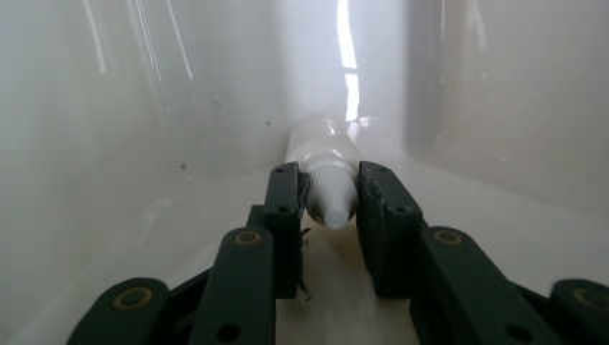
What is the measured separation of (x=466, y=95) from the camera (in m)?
0.164

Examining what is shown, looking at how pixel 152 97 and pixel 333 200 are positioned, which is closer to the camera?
pixel 333 200

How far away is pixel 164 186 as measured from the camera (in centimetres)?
16.3

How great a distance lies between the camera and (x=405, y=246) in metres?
0.077

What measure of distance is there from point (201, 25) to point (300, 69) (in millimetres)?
52

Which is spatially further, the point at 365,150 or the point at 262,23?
the point at 365,150

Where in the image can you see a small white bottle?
(326, 161)

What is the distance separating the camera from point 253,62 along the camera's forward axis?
0.158 meters

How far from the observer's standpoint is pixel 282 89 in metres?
0.163

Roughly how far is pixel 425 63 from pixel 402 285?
12.8 cm

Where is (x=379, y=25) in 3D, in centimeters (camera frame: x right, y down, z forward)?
(3.9, -7.5, 15.9)

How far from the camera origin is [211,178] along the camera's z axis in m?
0.172

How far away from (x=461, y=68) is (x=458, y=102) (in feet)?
0.058

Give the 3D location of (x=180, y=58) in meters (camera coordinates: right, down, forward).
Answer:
(-0.061, -0.056, 0.154)

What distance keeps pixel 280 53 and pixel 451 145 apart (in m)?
0.105

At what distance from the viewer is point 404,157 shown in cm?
17.8

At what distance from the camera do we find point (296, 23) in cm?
15.5

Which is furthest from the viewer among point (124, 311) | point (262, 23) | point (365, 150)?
point (365, 150)
